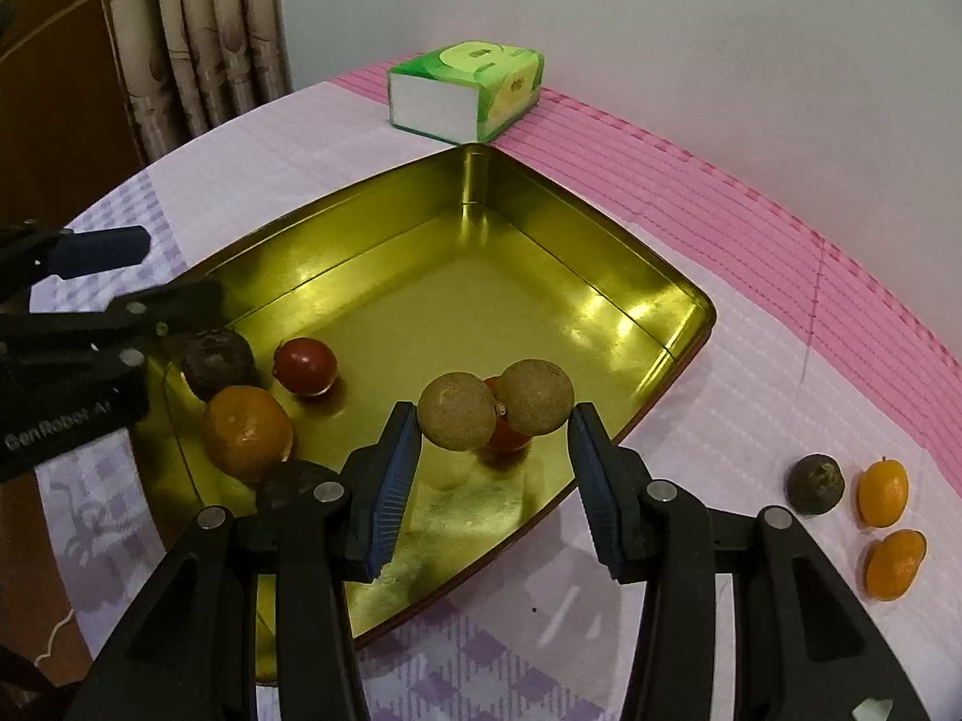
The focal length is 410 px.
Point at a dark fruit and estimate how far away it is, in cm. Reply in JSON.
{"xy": [217, 360], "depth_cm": 15.7}
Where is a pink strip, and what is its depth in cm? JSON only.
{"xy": [708, 216], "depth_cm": 29.4}
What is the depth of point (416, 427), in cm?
11.2
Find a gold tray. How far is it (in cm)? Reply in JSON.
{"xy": [454, 261], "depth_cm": 23.8}
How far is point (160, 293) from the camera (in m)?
0.105
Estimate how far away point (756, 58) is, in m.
0.254
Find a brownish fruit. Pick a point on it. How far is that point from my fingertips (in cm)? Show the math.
Where the fingertips would meet: pixel (497, 422), depth: about 12.9 cm
Brownish fruit: pixel (535, 390), depth: about 11.1 cm
Ahead = object depth - fingertip depth = 11.1 - 12.9 = -1.8 cm
Right of the fingertips: about 1.0 cm
Down from the fingertips: about -1.4 cm
Total distance = sqrt(ahead^2 + right^2 + down^2) = sqrt((-1.8)^2 + 1.0^2 + (-1.4)^2) = 2.5 cm
